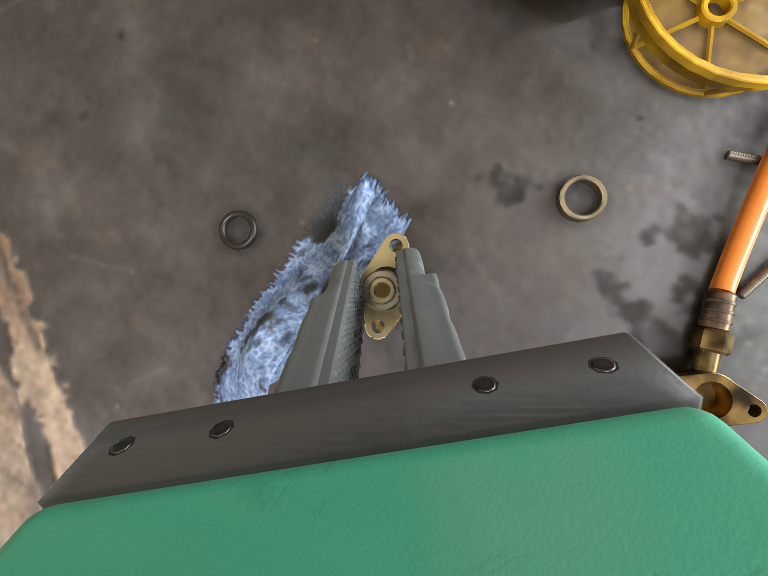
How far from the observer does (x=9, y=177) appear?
0.961 ft

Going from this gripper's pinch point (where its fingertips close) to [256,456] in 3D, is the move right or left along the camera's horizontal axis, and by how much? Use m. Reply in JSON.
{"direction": "left", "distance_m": 0.020}

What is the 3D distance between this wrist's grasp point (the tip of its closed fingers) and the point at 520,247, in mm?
121

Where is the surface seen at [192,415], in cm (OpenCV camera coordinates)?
(-4.0, 2.6, 7.7)

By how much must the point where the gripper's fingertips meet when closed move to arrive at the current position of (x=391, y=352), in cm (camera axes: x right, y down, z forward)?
(0.7, 5.1, 7.6)

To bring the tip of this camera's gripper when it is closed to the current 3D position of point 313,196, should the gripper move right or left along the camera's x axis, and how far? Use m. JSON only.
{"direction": "left", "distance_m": 0.049}

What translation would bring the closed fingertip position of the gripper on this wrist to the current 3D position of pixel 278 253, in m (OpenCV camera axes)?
(-0.075, -0.020, 0.086)

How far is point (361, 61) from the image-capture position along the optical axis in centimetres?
27.1

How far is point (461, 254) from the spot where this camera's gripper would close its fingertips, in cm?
9.4

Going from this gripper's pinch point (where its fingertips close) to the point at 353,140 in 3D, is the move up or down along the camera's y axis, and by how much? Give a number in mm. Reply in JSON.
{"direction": "up", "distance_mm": 101}

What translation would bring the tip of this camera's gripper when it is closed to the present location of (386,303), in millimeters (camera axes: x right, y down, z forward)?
(3, 13, -2)

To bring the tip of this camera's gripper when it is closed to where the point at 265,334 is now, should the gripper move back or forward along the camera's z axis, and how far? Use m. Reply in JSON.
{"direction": "forward", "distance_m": 0.058}

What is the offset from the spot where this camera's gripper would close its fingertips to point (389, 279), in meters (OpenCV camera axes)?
(0.005, 0.001, -0.002)

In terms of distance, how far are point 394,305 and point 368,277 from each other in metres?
0.02

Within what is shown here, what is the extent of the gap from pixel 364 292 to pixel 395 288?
15 millimetres

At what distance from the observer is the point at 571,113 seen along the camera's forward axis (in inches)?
10.08

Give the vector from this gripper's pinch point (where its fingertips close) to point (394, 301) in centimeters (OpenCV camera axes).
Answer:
(0.7, 1.2, -0.3)

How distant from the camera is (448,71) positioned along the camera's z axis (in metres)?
0.27

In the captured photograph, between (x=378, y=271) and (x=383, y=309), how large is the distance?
0.062ft

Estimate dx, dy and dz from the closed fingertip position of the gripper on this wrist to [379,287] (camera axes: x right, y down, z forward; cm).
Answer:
(0.0, 0.5, 0.1)
